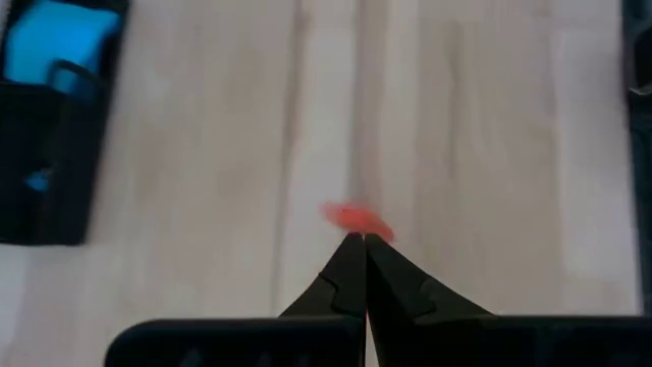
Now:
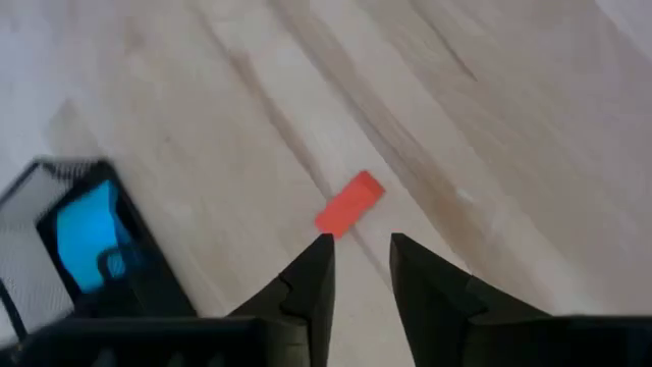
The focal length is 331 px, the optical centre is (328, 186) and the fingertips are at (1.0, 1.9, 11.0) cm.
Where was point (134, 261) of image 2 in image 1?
[85, 93]
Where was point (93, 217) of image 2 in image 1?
[76, 29]
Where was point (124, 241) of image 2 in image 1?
[89, 69]
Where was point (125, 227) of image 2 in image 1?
[99, 61]
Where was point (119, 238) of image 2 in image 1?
[87, 63]
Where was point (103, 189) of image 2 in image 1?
[106, 15]
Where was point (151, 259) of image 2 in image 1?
[99, 101]
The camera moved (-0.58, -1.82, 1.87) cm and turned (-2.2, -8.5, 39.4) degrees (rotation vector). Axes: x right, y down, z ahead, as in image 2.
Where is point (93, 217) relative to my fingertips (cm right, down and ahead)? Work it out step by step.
Match in image 1: (76, 29)
Lens distortion: small
Without the rotation = (76, 29) rotated by (2.2, 8.5, -39.4) degrees = (102, 195)
Parallax in y = 195 − 217 = -22 px
Pixels from centre = 195 − 186 = 9 px
Depth = (focal length × move down − pixels from centre × move ahead) / parallax = (331 × (-1.82) − 9 × 1.87) / (-22) = (-602.42 − 16.83) / (-22) = -619.25 / (-22) = 28.1 cm
Right of the camera ≈ -20.3 cm
Down from the camera ≈ 2.6 cm
From the fingertips = (right, down, depth) − fingertips = (-20.3, 2.6, 28.1) − (1.0, 1.9, 11.0) = (-21.3, 0.7, 17.1) cm
Between the fingers? no
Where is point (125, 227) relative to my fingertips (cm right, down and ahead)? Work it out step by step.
Match in image 1: (99, 61)
Lens distortion: small
Without the rotation = (99, 61) rotated by (2.2, 8.5, -39.4) degrees = (134, 204)
Parallax in y = 204 − 227 = -23 px
Pixels from centre = 204 − 186 = 18 px
Depth = (focal length × move down − pixels from centre × move ahead) / parallax = (331 × (-1.82) − 18 × 1.87) / (-23) = (-602.42 − 33.66) / (-23) = -636.08 / (-23) = 27.7 cm
Right of the camera ≈ -17.2 cm
Down from the camera ≈ 3.5 cm
From the fingertips = (right, down, depth) − fingertips = (-17.2, 3.5, 27.7) − (1.0, 1.9, 11.0) = (-18.2, 1.6, 16.7) cm
Between the fingers? no
